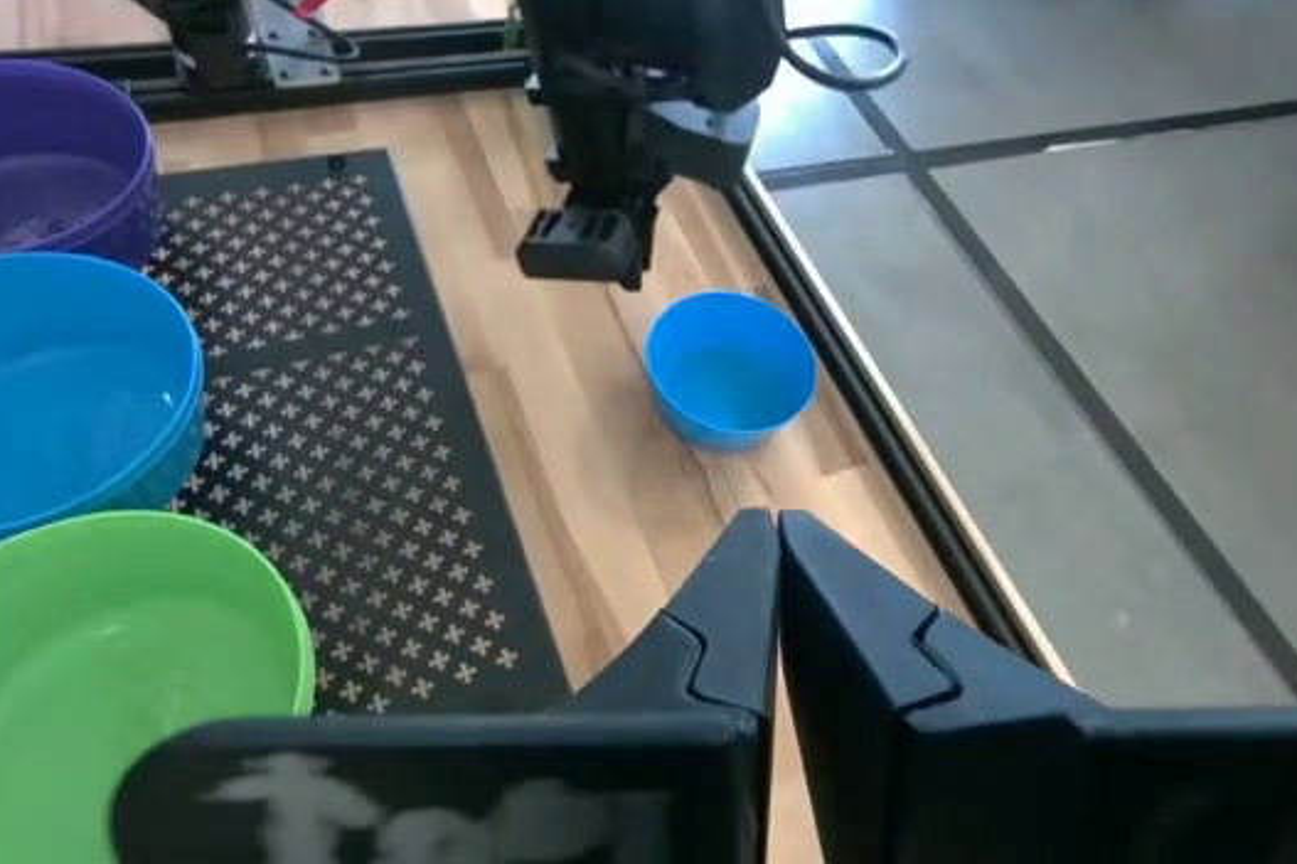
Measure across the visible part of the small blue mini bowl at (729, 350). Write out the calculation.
Real size: about 11.2 cm
Edge pixels: (694, 295), (765, 436)
Apparent size = sqrt((765 - 694)^2 + (436 - 295)^2) = 158 px
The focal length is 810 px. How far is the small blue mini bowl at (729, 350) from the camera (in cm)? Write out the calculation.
Depth = focal length * real size / apparent size = 810 * 11.2 / 158 = 57.4 cm
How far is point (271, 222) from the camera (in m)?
0.40
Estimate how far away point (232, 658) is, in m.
0.27
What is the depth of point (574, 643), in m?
0.47
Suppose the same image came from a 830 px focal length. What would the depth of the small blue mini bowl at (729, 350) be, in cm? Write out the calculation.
Depth = focal length * real size / apparent size = 830 * 11.2 / 158 = 58.8 cm
